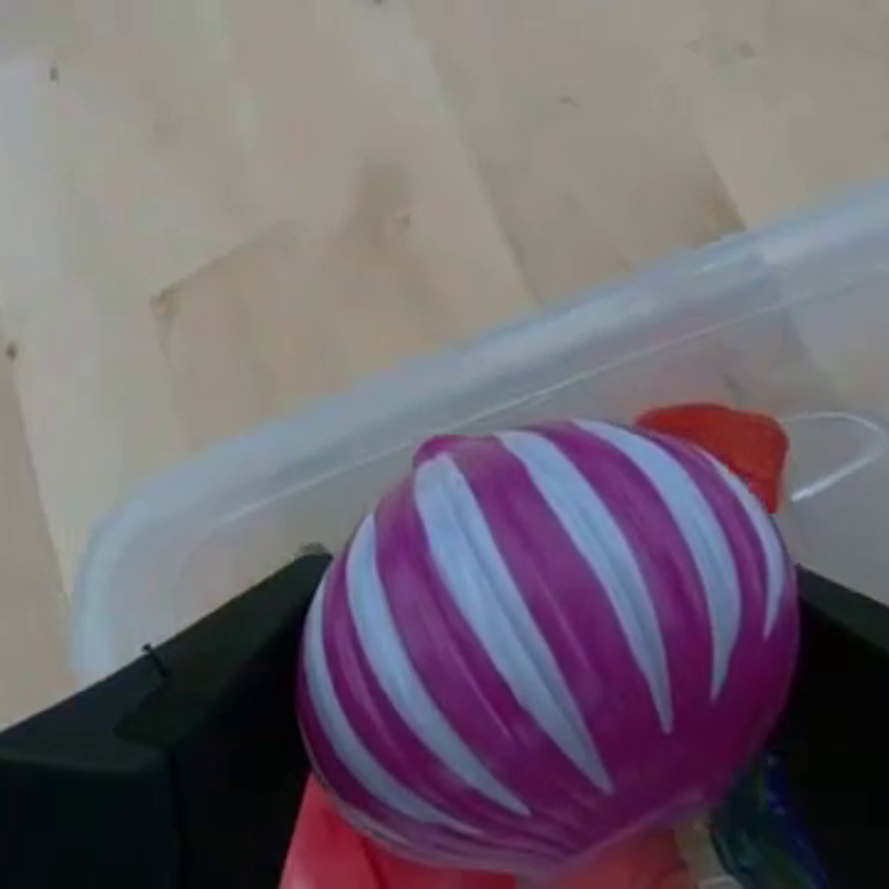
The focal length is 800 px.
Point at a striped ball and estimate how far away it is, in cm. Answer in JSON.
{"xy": [549, 648], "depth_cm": 6.5}
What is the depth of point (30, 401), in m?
0.220
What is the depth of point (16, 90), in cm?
24.1
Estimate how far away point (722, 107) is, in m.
0.179
